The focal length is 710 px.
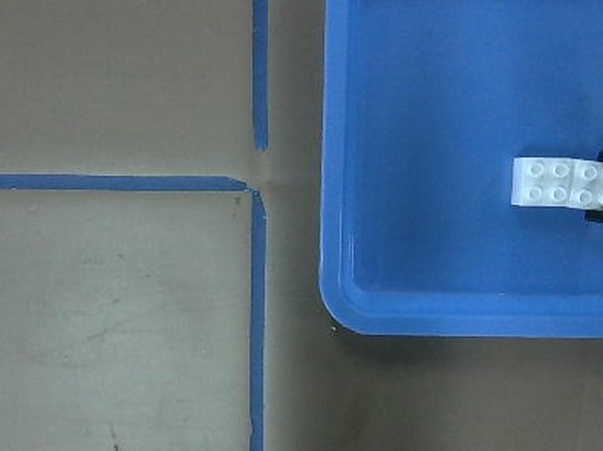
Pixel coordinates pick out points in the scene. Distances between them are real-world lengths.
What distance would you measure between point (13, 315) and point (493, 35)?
0.388m

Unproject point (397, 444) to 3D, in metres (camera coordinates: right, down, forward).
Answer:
(0.071, 0.161, 0.514)

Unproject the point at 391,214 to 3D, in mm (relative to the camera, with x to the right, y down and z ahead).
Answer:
(62, -7, 498)

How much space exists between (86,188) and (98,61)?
87 millimetres

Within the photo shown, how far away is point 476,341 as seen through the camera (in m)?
0.510

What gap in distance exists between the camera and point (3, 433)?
508mm

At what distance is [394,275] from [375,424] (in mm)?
111

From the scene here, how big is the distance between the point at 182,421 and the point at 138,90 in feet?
0.783

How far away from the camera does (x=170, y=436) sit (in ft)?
1.675

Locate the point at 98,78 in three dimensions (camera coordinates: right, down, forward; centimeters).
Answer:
(-14.0, -10.1, 49.2)

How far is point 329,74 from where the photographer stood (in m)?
0.458

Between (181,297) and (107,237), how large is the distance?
0.067 metres

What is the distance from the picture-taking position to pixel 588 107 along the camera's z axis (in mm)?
497

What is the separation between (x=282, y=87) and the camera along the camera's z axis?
49.5 cm

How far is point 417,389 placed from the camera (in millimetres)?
511

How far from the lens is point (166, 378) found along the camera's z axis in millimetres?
507

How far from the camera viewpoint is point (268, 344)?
507 mm

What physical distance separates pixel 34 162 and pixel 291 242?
0.189 meters
